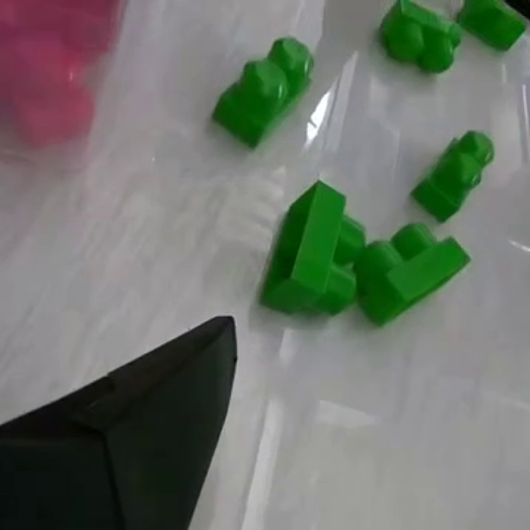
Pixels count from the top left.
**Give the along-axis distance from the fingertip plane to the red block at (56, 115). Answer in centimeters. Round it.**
The red block at (56, 115): 13 centimeters.

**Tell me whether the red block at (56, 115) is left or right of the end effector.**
Left for the red block at (56, 115).

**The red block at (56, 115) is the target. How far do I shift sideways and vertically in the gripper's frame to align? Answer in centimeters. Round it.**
The sideways and vertical offset from the gripper's axis to the red block at (56, 115) is 14 centimeters to the left and 4 centimeters up.

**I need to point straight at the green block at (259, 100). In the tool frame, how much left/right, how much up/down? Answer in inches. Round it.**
You'd move 2 inches to the left and 2 inches up.

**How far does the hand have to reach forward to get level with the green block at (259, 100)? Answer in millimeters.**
Approximately 178 millimeters.

